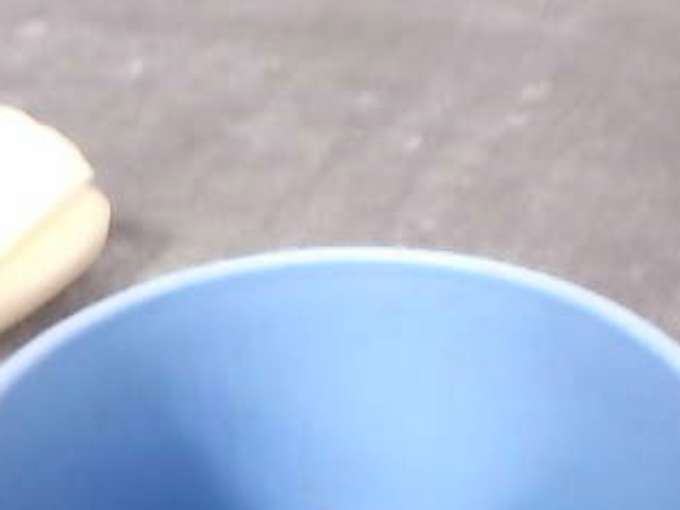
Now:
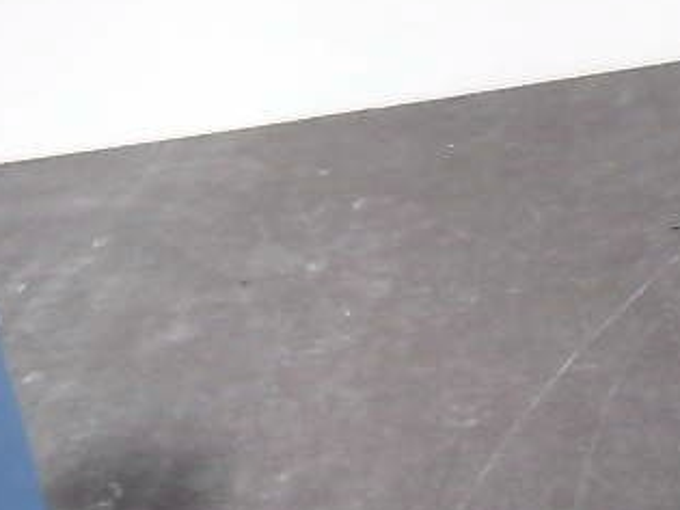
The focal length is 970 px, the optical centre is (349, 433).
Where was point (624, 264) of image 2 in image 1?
out of view
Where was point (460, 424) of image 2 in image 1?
out of view
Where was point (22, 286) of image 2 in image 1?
[414, 140]
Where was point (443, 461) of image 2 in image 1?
out of view
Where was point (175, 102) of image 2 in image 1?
out of view
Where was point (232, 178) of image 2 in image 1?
out of view
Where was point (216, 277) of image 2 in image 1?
out of view
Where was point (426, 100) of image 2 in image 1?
out of view
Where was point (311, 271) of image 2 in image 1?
out of view
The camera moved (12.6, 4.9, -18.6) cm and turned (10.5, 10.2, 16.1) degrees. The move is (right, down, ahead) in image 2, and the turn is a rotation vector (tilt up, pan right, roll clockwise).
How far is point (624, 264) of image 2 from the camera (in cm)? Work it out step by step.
In image 1: out of view, so can't triangulate
Depth by eye ≈ 44.9 cm
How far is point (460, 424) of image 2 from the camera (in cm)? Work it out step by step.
In image 1: out of view, so can't triangulate
Depth by eye ≈ 37.0 cm
